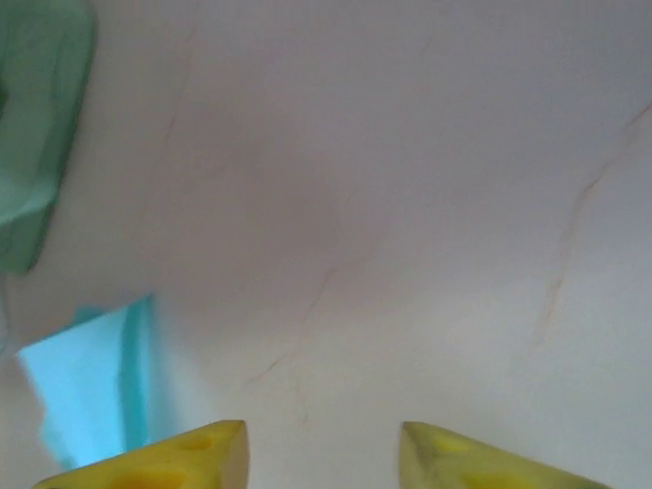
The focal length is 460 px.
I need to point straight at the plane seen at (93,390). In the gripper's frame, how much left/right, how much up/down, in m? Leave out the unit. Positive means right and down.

[-0.149, 0.125]

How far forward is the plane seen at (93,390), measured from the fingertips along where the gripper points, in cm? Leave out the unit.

16.1

